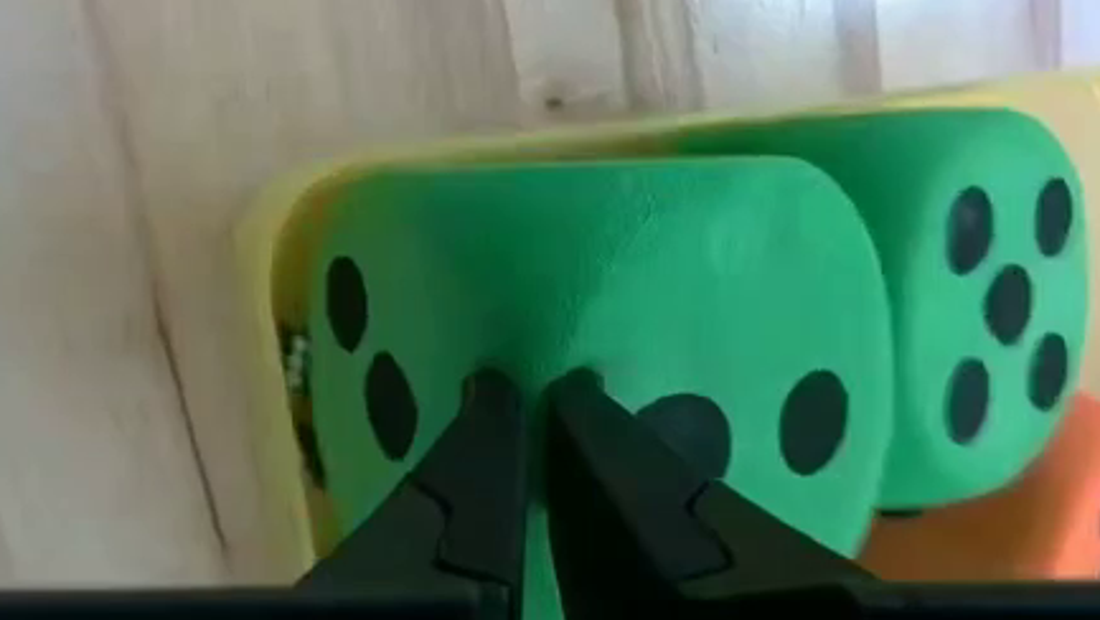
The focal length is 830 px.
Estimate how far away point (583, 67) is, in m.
0.21
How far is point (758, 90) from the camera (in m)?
0.24
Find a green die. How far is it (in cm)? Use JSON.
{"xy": [682, 273], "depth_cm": 11.3}
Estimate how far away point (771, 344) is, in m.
0.12
